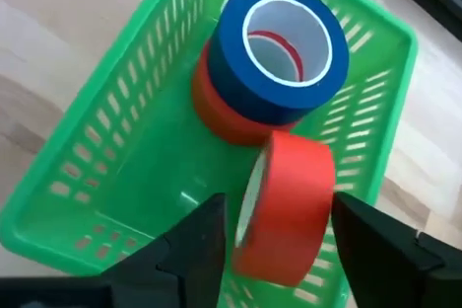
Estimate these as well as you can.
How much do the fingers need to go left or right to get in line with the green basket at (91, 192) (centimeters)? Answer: Left: 8.1 cm.
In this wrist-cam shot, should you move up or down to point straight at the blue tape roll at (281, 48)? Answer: Up.
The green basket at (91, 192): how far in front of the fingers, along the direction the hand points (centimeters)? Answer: About 2.6 cm.
